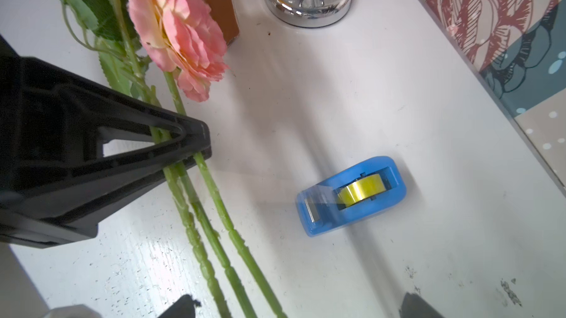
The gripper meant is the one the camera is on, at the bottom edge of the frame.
- What's the z-distance of the pink rose at pixel (183, 42) from the camera?
- Roughly 121 mm.
- Relative to the gripper's current aim, how far over and up or down is the pink rose at pixel (183, 42)?
- 69 mm to the left, then 102 mm up.
